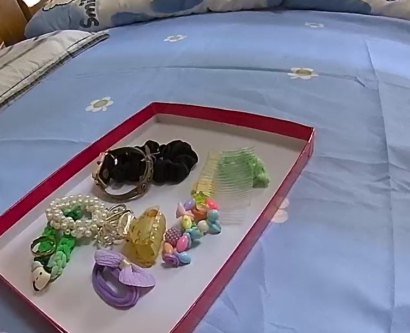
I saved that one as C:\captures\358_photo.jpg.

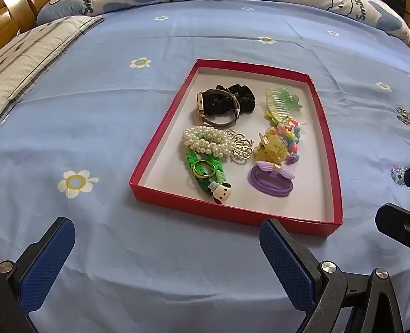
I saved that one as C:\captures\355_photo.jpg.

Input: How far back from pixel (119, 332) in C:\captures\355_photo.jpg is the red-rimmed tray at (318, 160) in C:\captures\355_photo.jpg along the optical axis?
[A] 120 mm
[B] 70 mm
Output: [A] 120 mm
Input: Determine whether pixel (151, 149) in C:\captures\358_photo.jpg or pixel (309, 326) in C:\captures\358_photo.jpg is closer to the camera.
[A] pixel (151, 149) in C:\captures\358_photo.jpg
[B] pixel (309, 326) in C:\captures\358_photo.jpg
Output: [B] pixel (309, 326) in C:\captures\358_photo.jpg
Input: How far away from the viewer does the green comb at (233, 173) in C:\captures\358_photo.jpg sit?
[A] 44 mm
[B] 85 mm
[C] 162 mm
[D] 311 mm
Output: [D] 311 mm
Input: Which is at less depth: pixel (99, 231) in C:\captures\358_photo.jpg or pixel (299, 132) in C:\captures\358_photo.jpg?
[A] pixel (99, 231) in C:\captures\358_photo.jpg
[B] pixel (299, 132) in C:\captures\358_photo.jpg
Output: [A] pixel (99, 231) in C:\captures\358_photo.jpg
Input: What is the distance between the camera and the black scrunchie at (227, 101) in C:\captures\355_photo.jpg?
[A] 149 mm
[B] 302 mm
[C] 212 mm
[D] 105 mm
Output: [B] 302 mm
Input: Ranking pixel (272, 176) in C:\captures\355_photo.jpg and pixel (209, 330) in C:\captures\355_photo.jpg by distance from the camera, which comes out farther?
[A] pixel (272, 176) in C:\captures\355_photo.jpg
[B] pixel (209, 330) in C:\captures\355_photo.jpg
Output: [A] pixel (272, 176) in C:\captures\355_photo.jpg
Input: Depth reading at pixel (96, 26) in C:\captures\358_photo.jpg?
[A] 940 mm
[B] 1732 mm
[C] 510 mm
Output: [A] 940 mm
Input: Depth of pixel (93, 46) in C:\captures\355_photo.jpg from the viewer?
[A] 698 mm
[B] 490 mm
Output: [B] 490 mm
